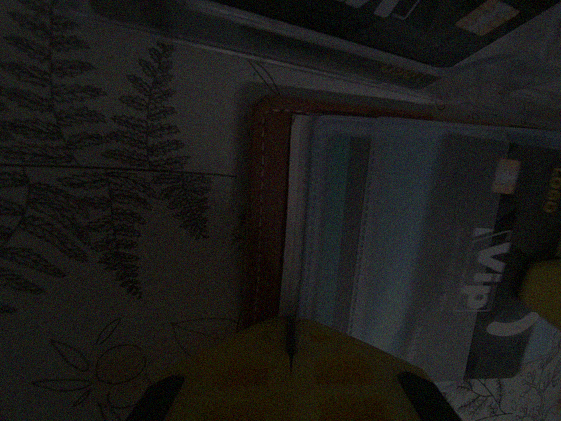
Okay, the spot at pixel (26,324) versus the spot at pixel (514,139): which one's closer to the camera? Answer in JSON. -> {"value": "spot at pixel (26,324)"}
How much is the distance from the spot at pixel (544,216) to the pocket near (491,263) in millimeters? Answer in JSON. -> {"value_mm": 24}
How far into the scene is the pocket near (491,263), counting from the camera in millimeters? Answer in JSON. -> {"value_mm": 113}
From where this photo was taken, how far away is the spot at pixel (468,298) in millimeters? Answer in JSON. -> {"value_mm": 114}
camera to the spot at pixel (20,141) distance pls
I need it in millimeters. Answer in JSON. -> {"value_mm": 60}
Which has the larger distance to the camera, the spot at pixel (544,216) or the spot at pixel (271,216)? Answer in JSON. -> {"value": "spot at pixel (544,216)"}
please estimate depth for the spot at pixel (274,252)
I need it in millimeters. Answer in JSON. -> {"value_mm": 86}
